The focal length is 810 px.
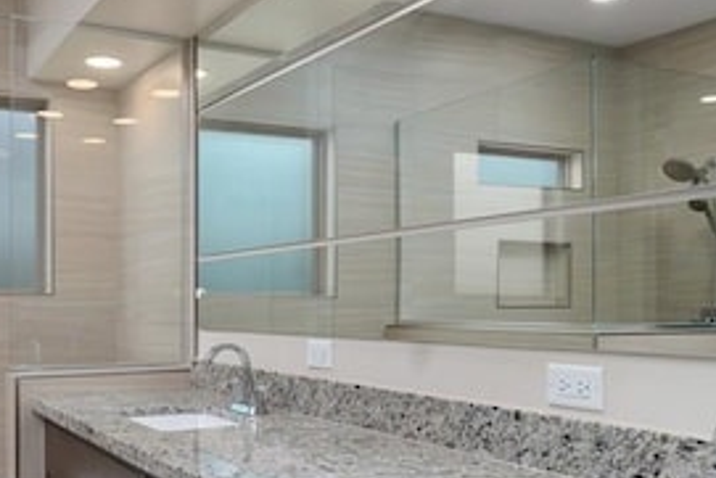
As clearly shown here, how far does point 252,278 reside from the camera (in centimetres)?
267

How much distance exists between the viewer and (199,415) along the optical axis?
2417 mm

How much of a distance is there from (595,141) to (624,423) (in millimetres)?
523

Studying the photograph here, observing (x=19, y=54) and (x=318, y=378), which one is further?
(x=19, y=54)

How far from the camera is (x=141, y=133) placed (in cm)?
304

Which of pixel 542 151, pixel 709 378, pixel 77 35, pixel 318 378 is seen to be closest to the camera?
pixel 709 378

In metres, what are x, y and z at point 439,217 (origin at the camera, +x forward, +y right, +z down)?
(1.97, 0.18, -0.04)

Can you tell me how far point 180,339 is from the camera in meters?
2.94

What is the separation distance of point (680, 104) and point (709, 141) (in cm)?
9

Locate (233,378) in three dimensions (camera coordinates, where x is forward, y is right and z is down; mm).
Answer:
(2622, -414, 464)

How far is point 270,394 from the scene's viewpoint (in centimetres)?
248

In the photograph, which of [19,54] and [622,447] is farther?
[19,54]

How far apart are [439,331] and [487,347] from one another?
159mm

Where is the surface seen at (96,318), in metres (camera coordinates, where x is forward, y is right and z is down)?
(2.85, -0.96, 0.29)

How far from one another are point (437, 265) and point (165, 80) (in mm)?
1605

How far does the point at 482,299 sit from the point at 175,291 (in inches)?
59.9

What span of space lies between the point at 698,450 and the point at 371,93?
125 cm

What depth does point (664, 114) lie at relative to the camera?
149 cm

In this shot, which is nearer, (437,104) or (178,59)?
(437,104)

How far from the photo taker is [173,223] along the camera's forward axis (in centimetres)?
303

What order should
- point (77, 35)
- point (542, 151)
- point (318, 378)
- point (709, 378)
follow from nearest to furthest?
point (709, 378) → point (542, 151) → point (318, 378) → point (77, 35)

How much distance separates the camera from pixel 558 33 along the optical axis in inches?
66.1

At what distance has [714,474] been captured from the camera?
128cm
